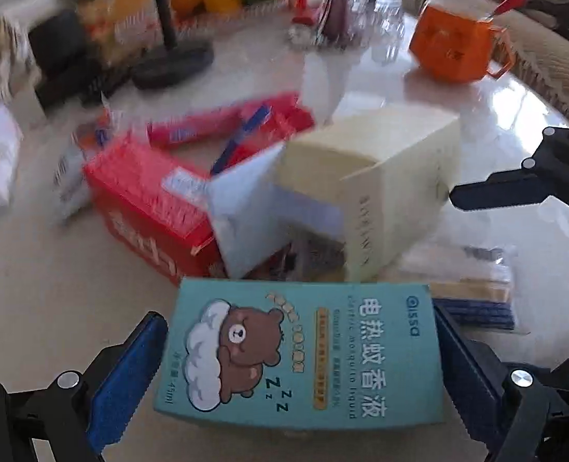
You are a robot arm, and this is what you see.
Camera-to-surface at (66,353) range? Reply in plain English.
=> From the viewpoint of this photo, the surface at (66,353) is 13 cm away.
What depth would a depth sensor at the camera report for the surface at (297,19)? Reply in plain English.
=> From the lens, the surface at (297,19) is about 40 cm away.
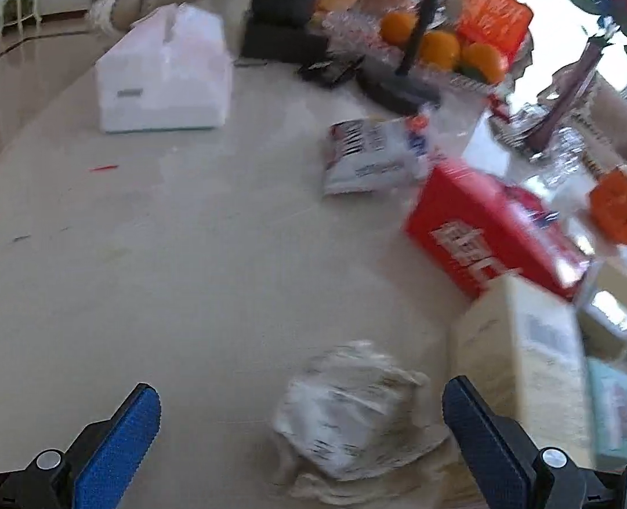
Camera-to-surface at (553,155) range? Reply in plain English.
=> From the viewpoint of this photo, the surface at (553,155) is 41 cm away.
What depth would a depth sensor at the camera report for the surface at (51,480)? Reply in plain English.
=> From the lens, the surface at (51,480) is about 5 cm away.
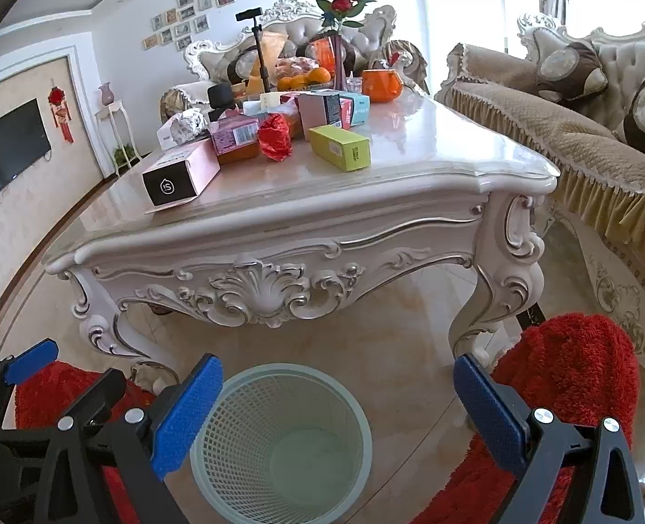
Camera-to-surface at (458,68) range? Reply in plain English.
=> From the viewpoint of this photo, the surface at (458,68) is 113 cm away.
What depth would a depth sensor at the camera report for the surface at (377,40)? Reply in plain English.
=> From the lens, the surface at (377,40) is about 167 cm away.
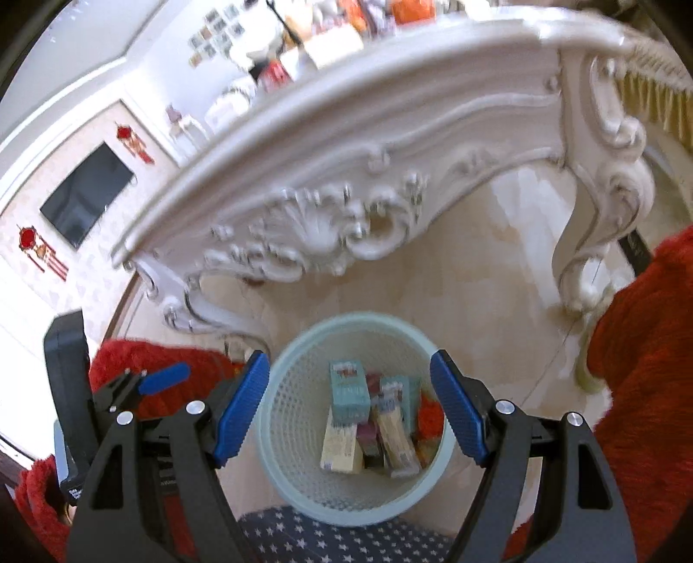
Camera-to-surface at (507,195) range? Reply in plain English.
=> From the viewpoint of this photo, the surface at (507,195) is 59 cm away.
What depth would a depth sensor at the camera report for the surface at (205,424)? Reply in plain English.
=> From the lens, the surface at (205,424) is about 7 cm away.
